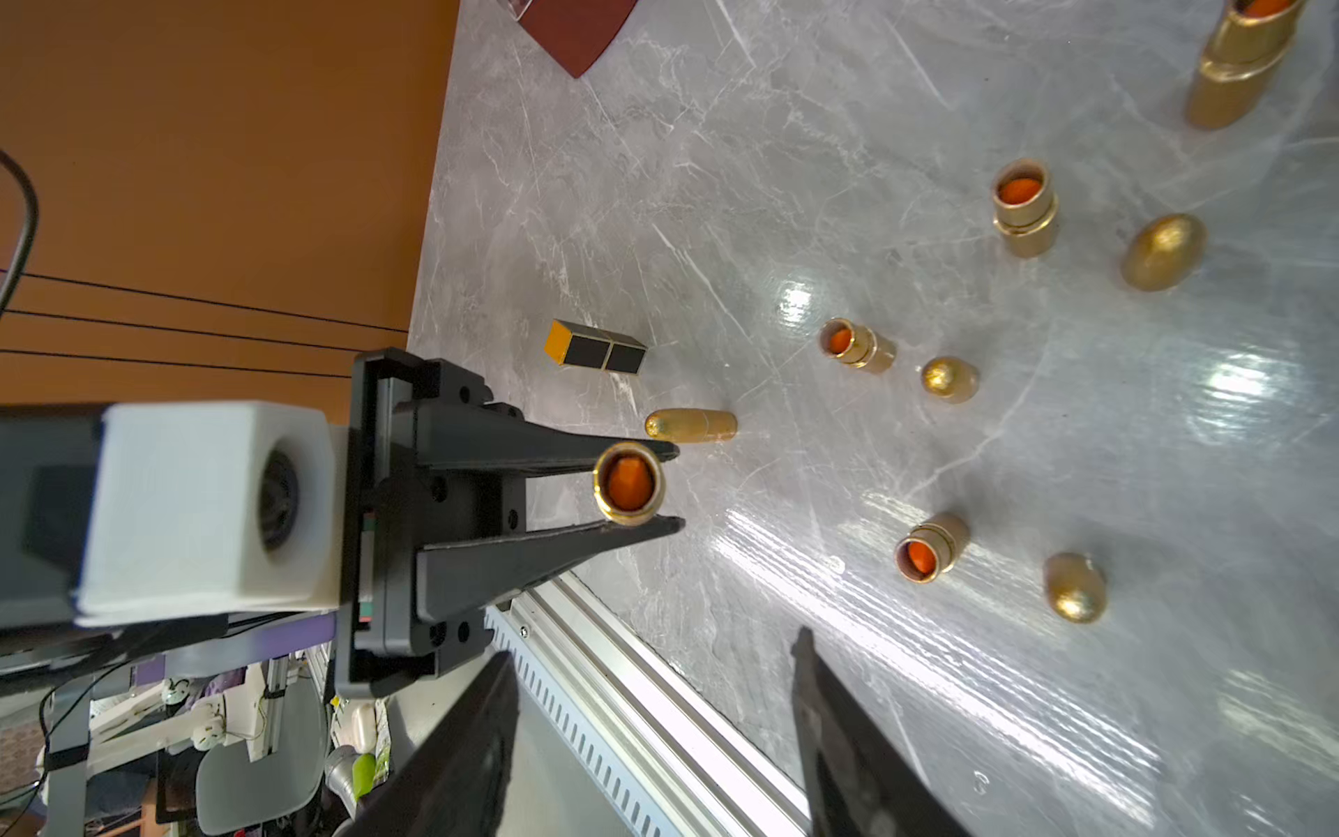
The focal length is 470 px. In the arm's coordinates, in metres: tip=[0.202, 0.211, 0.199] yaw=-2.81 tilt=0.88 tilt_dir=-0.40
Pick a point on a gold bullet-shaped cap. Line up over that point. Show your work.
Gold bullet-shaped cap: at (1164, 254)
Where the gripper would land: (909, 542)
Gap right in the picture ≈ 0.089 m
Gap up in the picture ≈ 0.105 m
Picture right, in the arm's axes = (cos(yaw), sin(yaw)) = (cos(-2.81), sin(-2.81)) = (-0.946, -0.326)
Picture up, in the arm's axes = (-sin(yaw), cos(yaw)) = (0.326, -0.946)
Move = gap right × picture right + gap up × picture up = 0.089 × (-0.946, -0.326) + 0.105 × (0.326, -0.946) = (-0.050, -0.128) m
Target = tip + move = (0.202, 0.211) + (-0.050, -0.128) = (0.152, 0.083) m
Distance to move = √((-0.050)² + (-0.128)²) = 0.137 m
Lined up before moving (within 0.02 m)? 0.137 ≥ 0.02, so no
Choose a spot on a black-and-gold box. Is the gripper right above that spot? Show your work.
Black-and-gold box: at (579, 344)
Where the gripper would land: (909, 542)
Gap right in the picture ≈ -0.178 m
Gap up in the picture ≈ 0.107 m
Picture right, in the arm's axes = (cos(yaw), sin(yaw)) = (cos(-2.81), sin(-2.81)) = (-0.946, -0.326)
Picture up, in the arm's axes = (-sin(yaw), cos(yaw)) = (0.326, -0.946)
Move = gap right × picture right + gap up × picture up = -0.178 × (-0.946, -0.326) + 0.107 × (0.326, -0.946) = (0.203, -0.043) m
Target = tip + move = (0.202, 0.211) + (0.203, -0.043) = (0.405, 0.168) m
Distance to move = √(0.203² + (-0.043)²) = 0.208 m
Lined up (within 0.02 m)? 0.208 ≥ 0.02, so no
